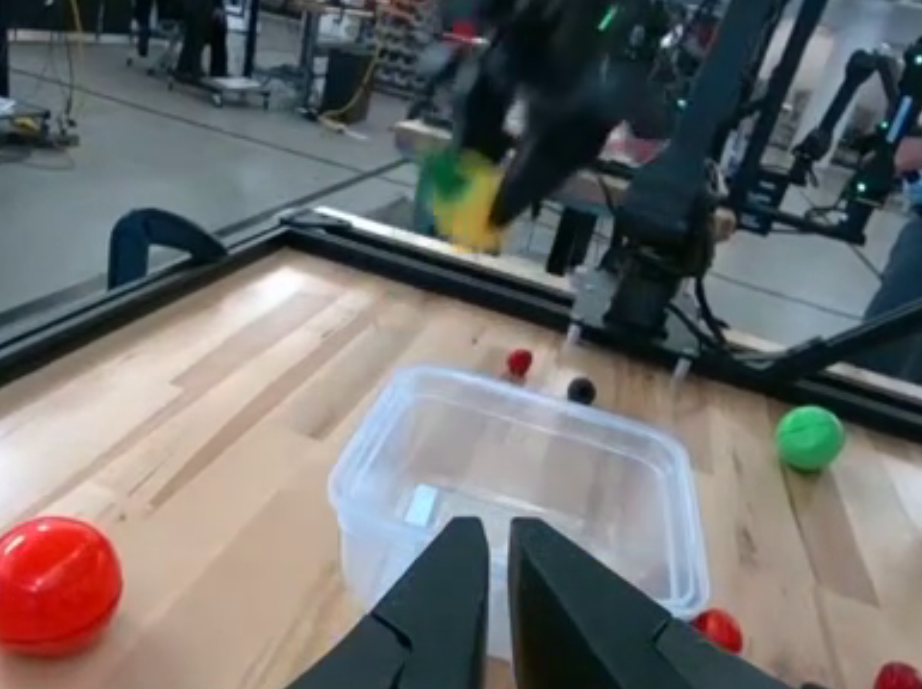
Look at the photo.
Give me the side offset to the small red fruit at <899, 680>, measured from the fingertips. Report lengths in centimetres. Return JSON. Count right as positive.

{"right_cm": 21.5}

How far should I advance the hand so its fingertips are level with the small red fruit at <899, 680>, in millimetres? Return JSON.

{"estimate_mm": 216}

